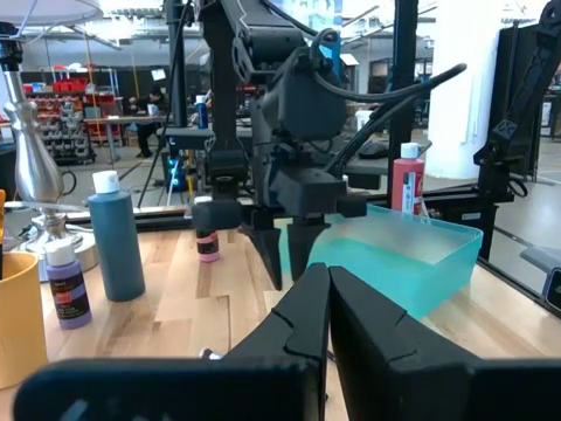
Point <15, 27> is at a depth of 511 millimetres.
In this image, the depth of point <355, 309> is roughly 77 millimetres.
Of point <220, 303> and point <28, 337>, the one nearer the lens is point <28, 337>.
